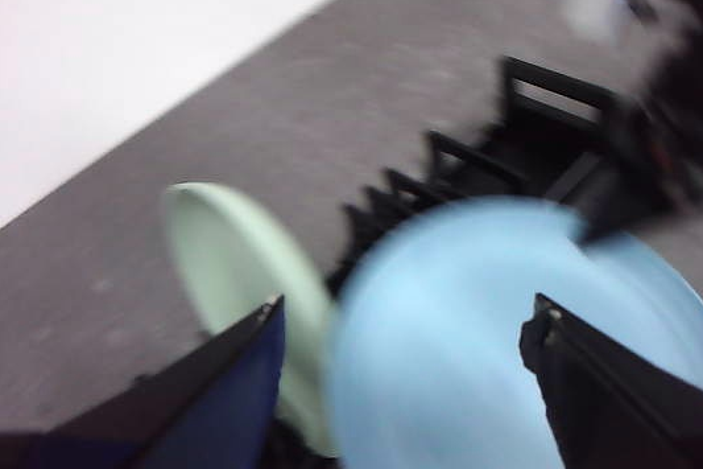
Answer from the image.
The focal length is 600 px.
gap fingertips the blue plate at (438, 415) - 5.1 in
